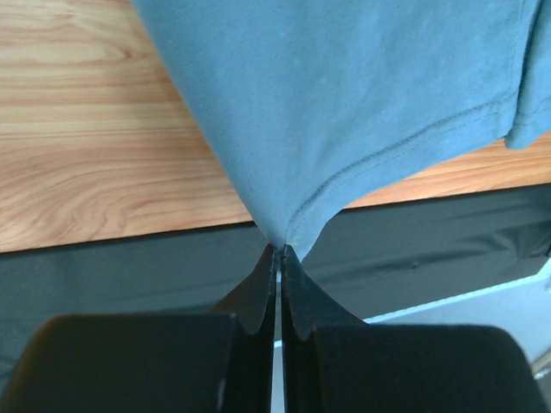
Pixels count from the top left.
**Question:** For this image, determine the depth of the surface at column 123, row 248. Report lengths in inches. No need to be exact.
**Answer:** Around 6 in

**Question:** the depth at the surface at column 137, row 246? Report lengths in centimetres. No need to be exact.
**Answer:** Around 16 cm

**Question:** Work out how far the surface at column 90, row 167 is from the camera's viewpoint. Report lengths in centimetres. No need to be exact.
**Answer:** Around 13 cm

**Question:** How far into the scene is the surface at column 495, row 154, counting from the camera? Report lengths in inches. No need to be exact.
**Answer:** Around 8 in

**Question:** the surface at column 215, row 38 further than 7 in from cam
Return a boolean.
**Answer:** False

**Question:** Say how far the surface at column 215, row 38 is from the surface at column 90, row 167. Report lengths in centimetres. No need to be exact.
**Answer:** Around 7 cm

